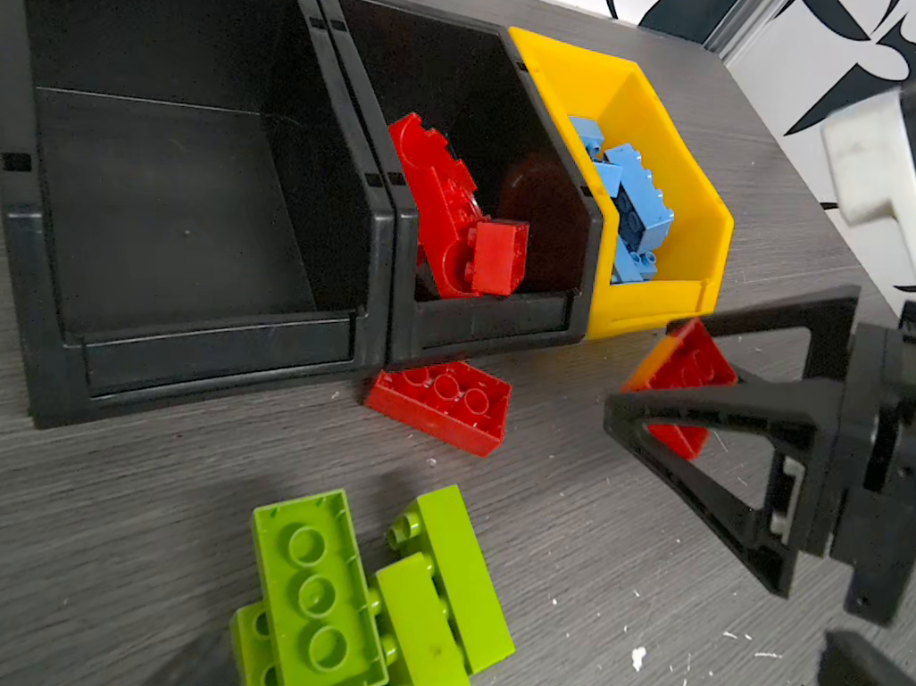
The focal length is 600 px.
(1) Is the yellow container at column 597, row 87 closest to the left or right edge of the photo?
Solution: right
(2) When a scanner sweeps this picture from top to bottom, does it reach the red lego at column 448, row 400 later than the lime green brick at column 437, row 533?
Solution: no
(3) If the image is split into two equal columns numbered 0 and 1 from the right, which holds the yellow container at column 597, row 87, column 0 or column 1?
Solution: column 0
